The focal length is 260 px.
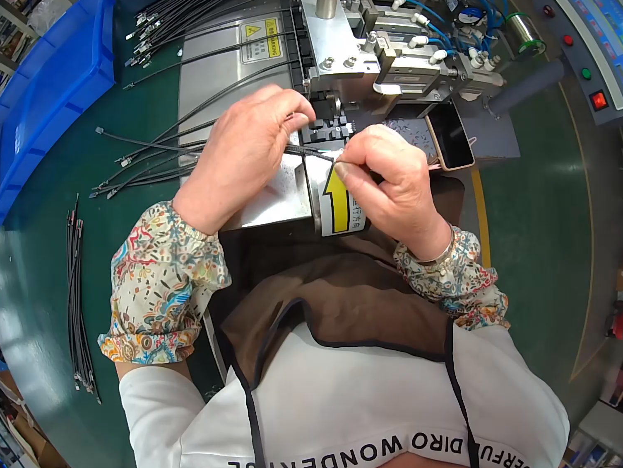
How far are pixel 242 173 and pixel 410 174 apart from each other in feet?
0.41

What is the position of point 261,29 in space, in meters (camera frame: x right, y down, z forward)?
(-0.070, -0.276, 0.259)

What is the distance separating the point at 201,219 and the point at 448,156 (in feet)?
2.33

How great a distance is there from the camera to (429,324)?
0.21 meters

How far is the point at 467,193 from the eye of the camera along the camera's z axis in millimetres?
1141

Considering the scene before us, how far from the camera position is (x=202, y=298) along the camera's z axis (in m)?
0.28

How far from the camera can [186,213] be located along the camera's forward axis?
17.8 cm

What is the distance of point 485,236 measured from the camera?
45.42 inches

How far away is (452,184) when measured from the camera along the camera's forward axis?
55.8cm

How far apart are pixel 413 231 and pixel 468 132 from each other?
14.03 inches

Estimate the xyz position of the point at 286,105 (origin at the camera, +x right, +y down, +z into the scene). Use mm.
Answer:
(-20, -100, 179)

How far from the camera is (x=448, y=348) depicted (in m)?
0.18

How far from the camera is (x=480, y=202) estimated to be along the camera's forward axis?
1.13 m

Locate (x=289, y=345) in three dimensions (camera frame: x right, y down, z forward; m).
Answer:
(-0.019, 0.097, 0.208)

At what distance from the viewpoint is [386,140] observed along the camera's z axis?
19.0cm
